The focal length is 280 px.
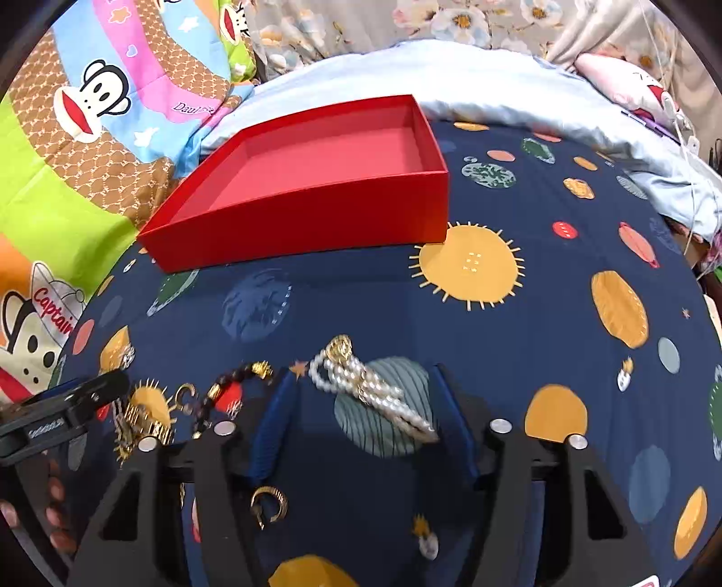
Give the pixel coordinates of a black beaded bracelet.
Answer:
(225, 384)

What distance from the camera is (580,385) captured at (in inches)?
4.00

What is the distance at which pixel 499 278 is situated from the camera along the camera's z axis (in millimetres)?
147

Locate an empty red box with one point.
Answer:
[315,180]

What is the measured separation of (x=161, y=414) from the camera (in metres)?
0.13

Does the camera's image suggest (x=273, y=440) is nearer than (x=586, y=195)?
Yes

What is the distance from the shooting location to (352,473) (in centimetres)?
10.3

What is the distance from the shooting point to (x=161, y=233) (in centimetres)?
17.2

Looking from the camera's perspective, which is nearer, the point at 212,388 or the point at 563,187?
the point at 212,388

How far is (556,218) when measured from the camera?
170mm

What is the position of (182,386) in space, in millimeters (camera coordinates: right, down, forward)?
(-109, 50, 139)

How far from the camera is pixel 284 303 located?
163 mm

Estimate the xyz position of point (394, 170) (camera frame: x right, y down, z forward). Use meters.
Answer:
(0.030, -0.124, 0.239)

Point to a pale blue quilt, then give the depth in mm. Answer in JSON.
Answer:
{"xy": [451, 72], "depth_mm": 448}

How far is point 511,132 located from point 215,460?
415 mm

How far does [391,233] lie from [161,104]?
64.7 centimetres

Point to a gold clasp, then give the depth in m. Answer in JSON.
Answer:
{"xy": [340, 347], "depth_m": 0.133}

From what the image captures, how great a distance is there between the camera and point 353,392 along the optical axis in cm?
12.2

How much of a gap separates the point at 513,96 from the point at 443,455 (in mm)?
487

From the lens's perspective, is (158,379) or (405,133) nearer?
(158,379)

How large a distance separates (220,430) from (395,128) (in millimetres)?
365
